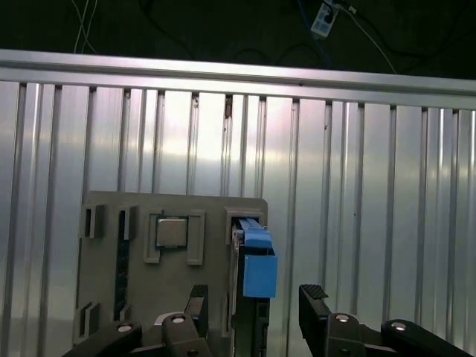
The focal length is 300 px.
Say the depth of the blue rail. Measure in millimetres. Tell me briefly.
Somewhere near 185 mm.

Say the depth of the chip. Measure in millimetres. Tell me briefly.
Somewhere near 325 mm.

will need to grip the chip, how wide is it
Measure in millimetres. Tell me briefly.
33 mm

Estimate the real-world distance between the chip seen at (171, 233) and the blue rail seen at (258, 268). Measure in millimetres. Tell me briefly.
My estimate is 164 mm.

